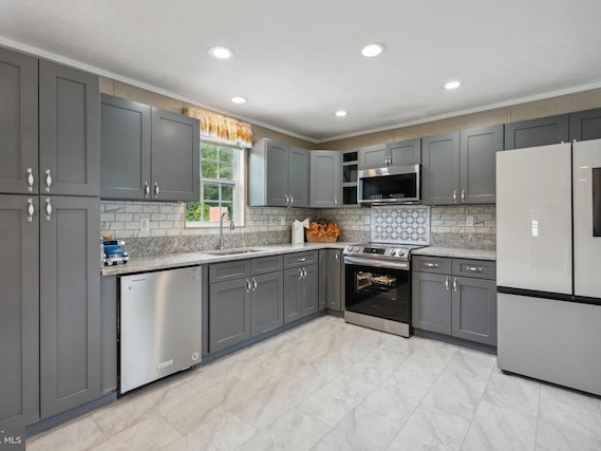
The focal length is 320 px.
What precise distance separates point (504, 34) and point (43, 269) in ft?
10.7

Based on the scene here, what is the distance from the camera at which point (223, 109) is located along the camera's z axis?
3.53 meters

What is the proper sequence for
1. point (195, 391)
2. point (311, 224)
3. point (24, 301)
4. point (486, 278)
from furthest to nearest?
point (311, 224)
point (486, 278)
point (195, 391)
point (24, 301)

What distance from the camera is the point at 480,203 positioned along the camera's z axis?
3332 millimetres

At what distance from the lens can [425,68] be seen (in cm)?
262

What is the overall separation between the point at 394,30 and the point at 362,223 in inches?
109

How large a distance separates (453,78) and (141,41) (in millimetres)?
2543

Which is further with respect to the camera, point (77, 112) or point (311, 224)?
point (311, 224)

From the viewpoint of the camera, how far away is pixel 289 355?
9.56ft

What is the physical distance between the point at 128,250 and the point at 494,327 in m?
3.38

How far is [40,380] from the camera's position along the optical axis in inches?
70.9

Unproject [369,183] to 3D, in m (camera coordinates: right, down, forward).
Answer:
(0.86, -0.53, 4.01)

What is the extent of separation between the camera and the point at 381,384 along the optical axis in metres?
2.42

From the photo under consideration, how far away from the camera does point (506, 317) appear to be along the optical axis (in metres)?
2.66

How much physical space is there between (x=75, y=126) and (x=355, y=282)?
3.05 m

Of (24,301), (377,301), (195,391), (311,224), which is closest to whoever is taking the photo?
(24,301)

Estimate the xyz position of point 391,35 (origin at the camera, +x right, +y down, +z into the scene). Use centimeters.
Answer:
(61, -128, 214)

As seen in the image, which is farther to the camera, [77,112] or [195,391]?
[195,391]

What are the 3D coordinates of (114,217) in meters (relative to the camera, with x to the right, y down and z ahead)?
(-1.61, -0.07, 2.67)

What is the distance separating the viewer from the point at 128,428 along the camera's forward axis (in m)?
1.87

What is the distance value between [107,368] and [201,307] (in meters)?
0.76

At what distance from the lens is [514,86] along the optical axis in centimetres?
298
